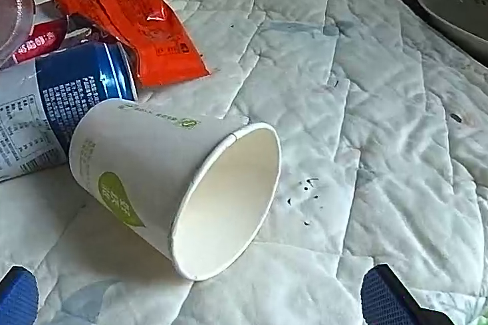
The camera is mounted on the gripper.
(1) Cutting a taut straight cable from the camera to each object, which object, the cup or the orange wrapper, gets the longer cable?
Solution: the orange wrapper
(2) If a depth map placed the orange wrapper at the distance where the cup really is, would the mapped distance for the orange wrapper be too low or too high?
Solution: too low
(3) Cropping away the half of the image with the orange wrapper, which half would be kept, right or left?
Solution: right
